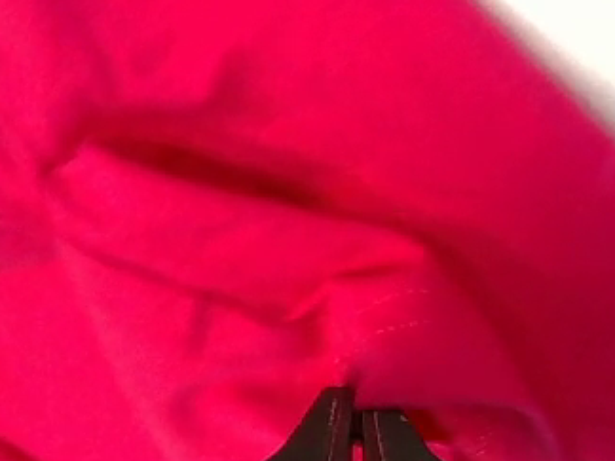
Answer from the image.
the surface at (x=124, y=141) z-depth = 0.161 meters.
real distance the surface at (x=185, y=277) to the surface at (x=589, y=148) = 0.088 meters.
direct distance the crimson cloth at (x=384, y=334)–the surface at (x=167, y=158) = 0.058 meters.
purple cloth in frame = No.
